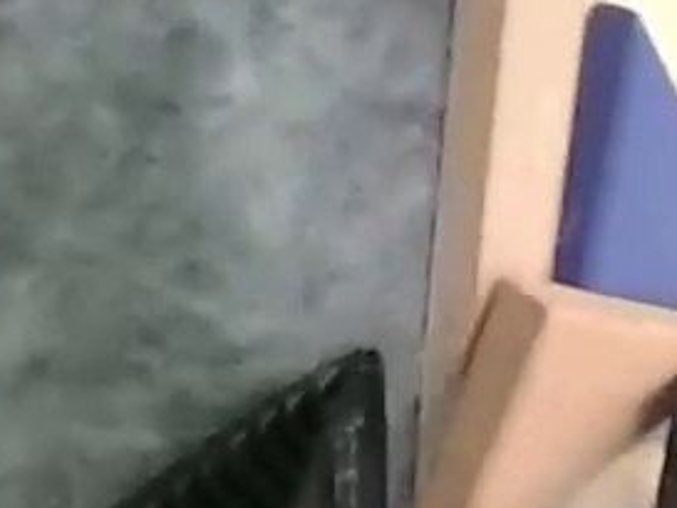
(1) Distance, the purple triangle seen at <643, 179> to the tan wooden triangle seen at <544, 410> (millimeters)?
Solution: 27 mm
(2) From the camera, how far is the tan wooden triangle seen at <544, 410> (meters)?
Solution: 0.116 m
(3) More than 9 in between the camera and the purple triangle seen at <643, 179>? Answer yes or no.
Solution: No
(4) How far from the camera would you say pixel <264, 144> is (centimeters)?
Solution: 10.6 cm
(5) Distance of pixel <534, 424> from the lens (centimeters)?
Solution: 11.6 cm
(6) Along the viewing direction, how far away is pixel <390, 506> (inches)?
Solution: 5.1 in
